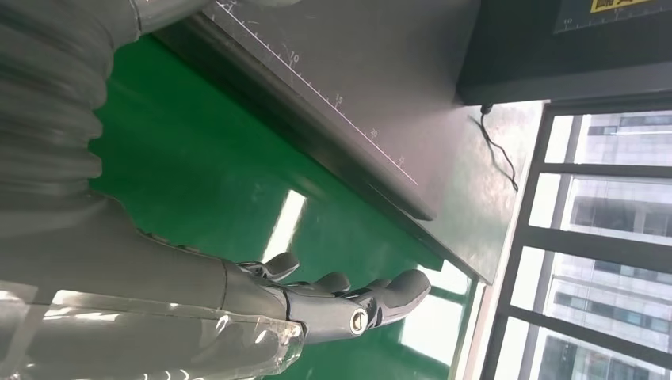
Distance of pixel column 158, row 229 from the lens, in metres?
0.244 m.
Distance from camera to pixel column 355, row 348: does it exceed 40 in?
no
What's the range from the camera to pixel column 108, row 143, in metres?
I'd say 0.217 m.
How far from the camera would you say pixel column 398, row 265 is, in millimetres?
Depth: 471 mm.
